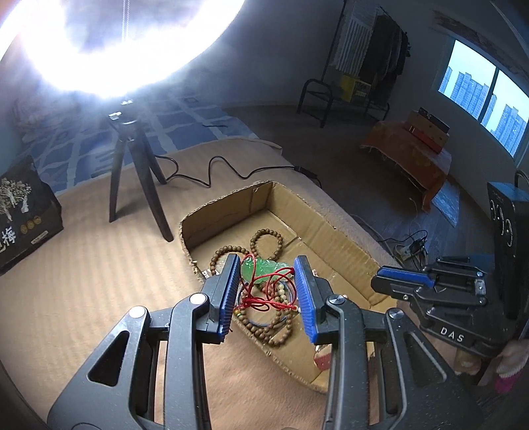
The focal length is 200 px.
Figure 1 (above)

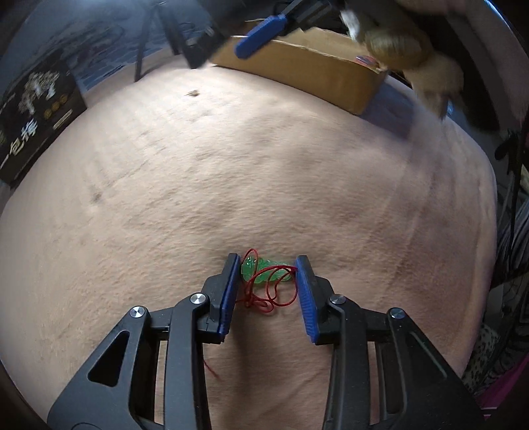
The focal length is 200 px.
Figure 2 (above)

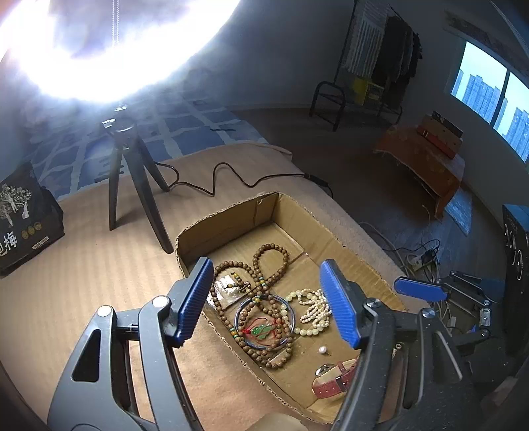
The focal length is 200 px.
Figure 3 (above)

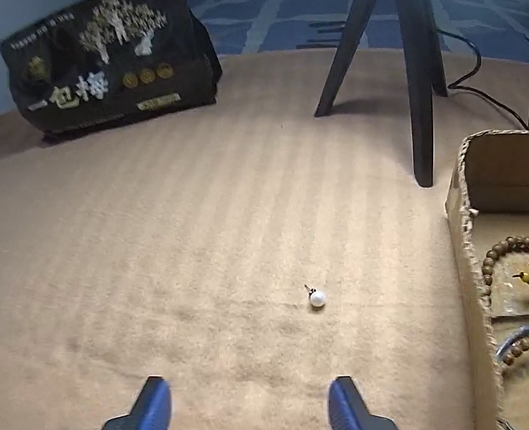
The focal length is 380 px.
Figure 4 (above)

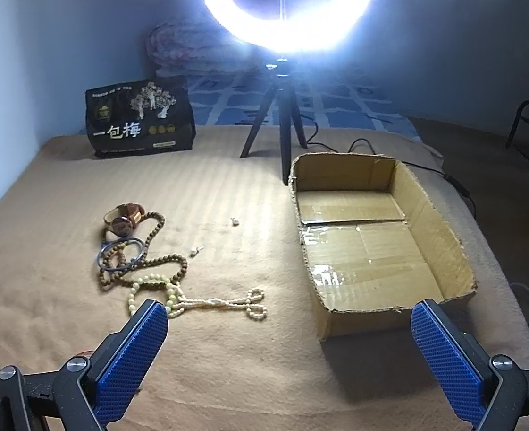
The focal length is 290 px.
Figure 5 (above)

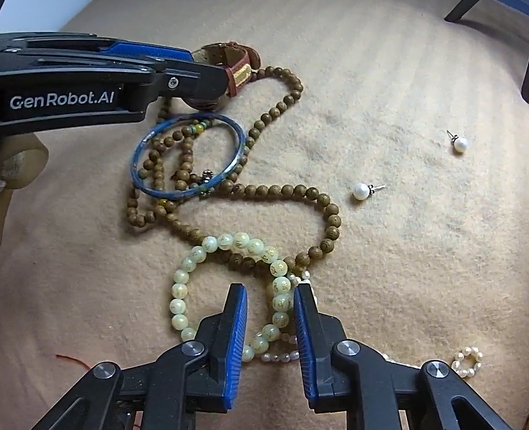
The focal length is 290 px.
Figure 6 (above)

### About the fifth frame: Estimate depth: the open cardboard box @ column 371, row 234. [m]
It's 0.4 m away.

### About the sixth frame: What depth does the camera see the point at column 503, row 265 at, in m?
Close to 0.1 m.

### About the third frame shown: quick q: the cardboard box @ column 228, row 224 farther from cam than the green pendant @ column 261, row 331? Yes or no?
yes

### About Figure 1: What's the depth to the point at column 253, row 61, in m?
Maybe 1.3 m.

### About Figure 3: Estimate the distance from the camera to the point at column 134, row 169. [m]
About 0.2 m.

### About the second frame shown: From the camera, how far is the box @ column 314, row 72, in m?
About 0.2 m.

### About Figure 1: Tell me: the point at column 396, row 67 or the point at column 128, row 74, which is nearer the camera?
The point at column 128, row 74, I think.

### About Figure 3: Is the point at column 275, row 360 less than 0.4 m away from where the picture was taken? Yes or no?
yes

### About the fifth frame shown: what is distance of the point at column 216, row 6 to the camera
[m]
It's roughly 0.4 m from the lens.

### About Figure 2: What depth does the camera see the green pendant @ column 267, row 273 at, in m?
The green pendant @ column 267, row 273 sits about 0.1 m away.

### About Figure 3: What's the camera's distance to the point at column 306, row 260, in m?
About 0.3 m from the camera.

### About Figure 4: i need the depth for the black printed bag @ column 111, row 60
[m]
Maybe 0.3 m.

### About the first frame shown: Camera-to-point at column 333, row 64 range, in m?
Looks like 1.3 m.

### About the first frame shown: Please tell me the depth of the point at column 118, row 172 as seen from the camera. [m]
Depth: 0.2 m.

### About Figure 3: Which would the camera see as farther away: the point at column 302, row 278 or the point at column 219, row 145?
That's the point at column 219, row 145.

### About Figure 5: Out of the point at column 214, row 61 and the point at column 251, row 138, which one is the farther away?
The point at column 214, row 61 is the more distant one.

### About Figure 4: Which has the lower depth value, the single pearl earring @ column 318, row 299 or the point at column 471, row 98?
That's the single pearl earring @ column 318, row 299.

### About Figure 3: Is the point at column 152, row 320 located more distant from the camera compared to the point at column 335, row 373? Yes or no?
no

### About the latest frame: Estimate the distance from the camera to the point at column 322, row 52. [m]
It's about 0.2 m away.

